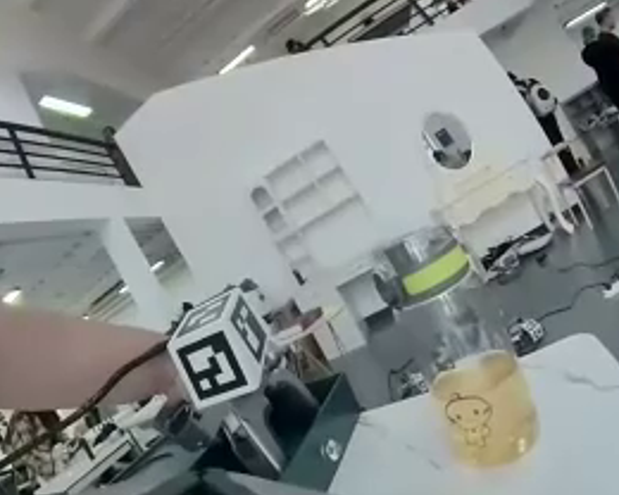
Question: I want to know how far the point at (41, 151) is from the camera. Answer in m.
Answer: Somewhere near 3.094 m.

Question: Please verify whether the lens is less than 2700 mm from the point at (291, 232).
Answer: no

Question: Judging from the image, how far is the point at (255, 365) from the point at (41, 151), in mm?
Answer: Looks like 4080 mm.

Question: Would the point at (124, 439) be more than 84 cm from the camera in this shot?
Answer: yes

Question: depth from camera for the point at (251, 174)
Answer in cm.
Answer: 365.1 cm from the camera.

